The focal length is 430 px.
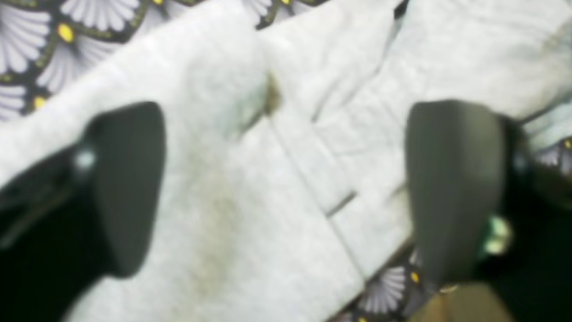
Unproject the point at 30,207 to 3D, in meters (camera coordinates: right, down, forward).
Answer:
(-0.041, 0.007, 0.068)

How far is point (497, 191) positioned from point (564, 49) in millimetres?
217

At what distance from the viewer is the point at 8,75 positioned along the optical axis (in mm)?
154

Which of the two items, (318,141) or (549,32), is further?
(549,32)

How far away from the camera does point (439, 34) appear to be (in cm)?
19.9

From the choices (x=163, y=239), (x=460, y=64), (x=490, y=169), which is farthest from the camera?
(x=460, y=64)

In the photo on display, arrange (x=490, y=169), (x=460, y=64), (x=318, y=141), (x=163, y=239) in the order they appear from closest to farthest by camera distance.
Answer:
(x=490, y=169) → (x=163, y=239) → (x=318, y=141) → (x=460, y=64)

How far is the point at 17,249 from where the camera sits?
0.07m

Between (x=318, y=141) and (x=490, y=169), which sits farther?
(x=318, y=141)

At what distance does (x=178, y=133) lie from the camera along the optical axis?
0.14 m

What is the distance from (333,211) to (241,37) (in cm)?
8.2

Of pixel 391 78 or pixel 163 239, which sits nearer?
pixel 163 239

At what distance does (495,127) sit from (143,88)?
0.10 meters

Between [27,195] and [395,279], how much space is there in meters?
0.19

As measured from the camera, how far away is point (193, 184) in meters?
0.16

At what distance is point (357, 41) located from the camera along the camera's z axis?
18.9cm

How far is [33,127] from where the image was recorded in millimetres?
124

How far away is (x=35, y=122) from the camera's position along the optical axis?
12.5 centimetres

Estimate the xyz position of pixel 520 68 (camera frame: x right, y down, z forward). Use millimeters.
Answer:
(127, -50, 228)

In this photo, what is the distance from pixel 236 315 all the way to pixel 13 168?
0.302 ft

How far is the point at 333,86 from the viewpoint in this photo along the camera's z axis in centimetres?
18.3

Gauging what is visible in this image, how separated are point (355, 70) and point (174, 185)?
93 mm

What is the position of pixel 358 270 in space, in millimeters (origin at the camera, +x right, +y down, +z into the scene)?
(30, 45, 178)
